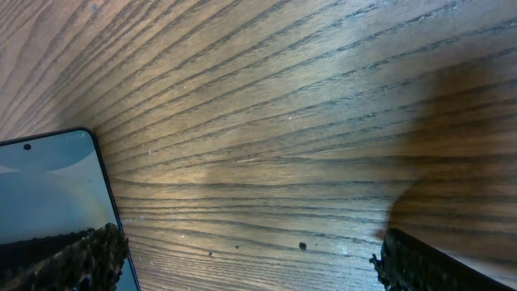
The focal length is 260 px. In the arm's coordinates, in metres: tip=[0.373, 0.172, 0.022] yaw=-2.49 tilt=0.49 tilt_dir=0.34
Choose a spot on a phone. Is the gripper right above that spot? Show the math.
Phone: pixel (56, 196)
Going straight down, the gripper lands at: (285, 204)
Offset right in the image: about -0.142 m
Offset up in the image: about -0.018 m (measured in the arm's xy plane; from this camera angle, the point appears above the landing spot)
Image right, in the arm's axes = (cos(yaw), sin(yaw)) = (cos(-2.49), sin(-2.49)) = (-0.795, -0.606)
Image up, in the arm's axes = (-sin(yaw), cos(yaw)) = (0.606, -0.795)
Move = offset right * image right + offset up * image up = -0.142 * (-0.795, -0.606) + (-0.018) * (0.606, -0.795) = (0.102, 0.100) m
New position = tip + move = (0.373, 0.172) + (0.102, 0.100) = (0.475, 0.272) m
Length of the move = sqrt(0.102^2 + 0.100^2) = 0.143 m
Lined up (within 0.02 m)? 0.143 >= 0.02, so no
